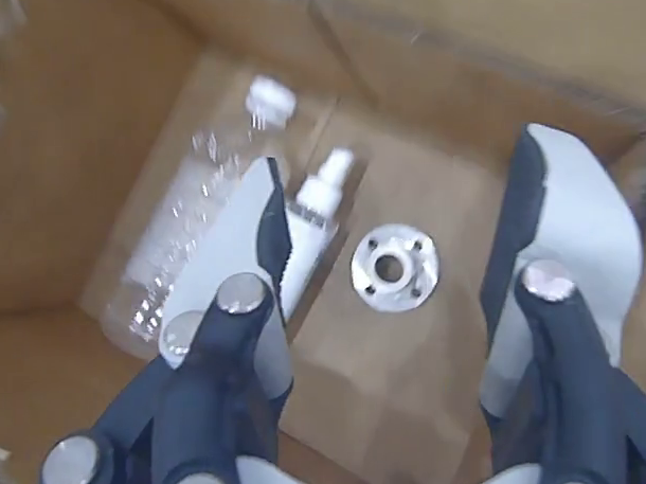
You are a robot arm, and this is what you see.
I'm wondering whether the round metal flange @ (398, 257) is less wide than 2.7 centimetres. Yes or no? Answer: no
